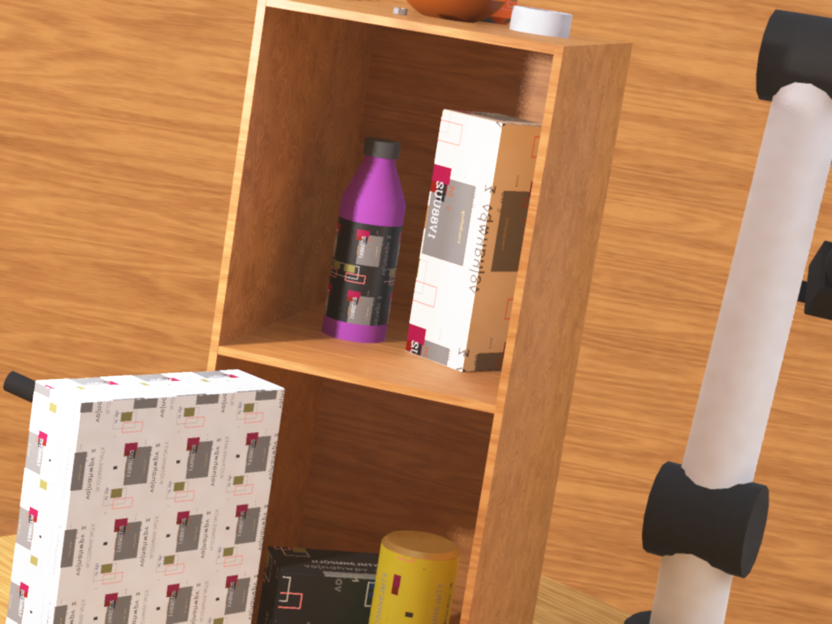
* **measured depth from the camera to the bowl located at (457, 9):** 1.62 m.
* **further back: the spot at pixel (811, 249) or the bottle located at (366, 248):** The spot at pixel (811, 249).
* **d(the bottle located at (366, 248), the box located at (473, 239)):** 0.10 m.
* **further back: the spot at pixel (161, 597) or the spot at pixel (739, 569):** The spot at pixel (739, 569).
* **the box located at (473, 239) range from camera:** 1.61 m.
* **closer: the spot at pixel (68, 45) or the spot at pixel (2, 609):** The spot at pixel (2, 609).
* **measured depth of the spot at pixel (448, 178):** 1.63 m.
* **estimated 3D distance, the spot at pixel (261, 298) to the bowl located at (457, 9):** 0.28 m.
